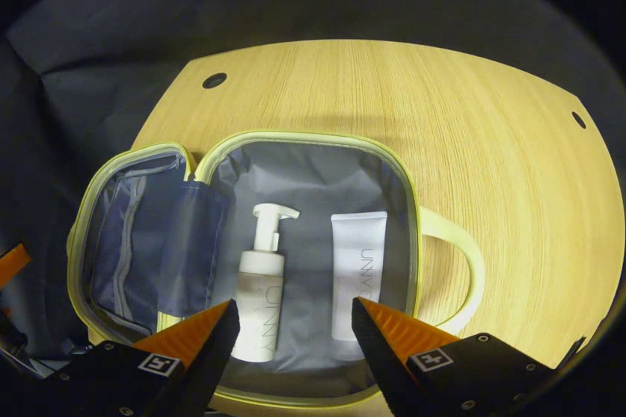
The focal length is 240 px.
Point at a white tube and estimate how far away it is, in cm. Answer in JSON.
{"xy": [357, 229], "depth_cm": 23.5}
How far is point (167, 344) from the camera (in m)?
0.083
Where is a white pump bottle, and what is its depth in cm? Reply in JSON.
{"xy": [258, 297], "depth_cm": 20.1}
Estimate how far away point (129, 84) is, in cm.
44.4
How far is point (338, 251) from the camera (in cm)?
23.5
